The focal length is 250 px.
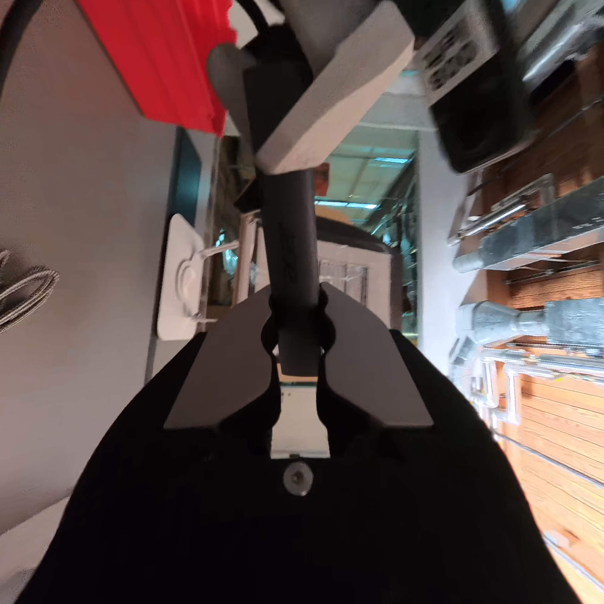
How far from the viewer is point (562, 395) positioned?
2.323m

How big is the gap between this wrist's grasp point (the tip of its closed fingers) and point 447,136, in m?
0.135

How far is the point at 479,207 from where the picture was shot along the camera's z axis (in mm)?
3023

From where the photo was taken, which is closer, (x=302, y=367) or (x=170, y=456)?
(x=170, y=456)

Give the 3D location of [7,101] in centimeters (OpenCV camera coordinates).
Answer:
(-21.6, -14.6, 18.5)

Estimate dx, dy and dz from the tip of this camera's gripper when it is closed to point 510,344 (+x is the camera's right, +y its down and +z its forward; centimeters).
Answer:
(232.2, 47.7, 267.2)

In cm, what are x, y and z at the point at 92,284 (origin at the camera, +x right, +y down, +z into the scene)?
(-22.7, -1.9, 27.4)

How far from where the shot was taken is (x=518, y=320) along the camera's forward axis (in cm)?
214.1

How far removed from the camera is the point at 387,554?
0.134 ft

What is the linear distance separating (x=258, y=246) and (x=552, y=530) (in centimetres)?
349.4

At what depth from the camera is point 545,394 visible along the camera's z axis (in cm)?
248.0

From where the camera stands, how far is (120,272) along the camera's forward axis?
0.319 metres

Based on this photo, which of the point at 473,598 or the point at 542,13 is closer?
the point at 473,598

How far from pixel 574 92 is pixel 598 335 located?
232.8 centimetres

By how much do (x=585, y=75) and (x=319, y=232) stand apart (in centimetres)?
310.3

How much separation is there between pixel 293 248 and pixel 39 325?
0.257 m

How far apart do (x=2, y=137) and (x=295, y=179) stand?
0.247 m

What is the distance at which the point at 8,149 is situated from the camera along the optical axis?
18.8 centimetres

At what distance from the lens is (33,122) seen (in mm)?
204

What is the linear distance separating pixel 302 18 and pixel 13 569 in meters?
0.319

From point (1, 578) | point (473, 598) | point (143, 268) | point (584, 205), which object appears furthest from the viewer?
point (584, 205)

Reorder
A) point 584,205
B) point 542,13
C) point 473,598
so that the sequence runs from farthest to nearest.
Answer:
point 542,13 > point 584,205 > point 473,598

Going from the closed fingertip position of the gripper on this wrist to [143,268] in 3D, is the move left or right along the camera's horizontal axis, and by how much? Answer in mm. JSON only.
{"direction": "left", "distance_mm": 228}

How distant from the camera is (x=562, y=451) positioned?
7.578 ft

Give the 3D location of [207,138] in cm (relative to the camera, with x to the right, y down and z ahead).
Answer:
(-22.0, -38.0, 58.7)

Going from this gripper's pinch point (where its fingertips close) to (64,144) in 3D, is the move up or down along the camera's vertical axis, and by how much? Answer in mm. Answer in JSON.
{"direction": "up", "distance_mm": 137}

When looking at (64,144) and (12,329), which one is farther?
(64,144)
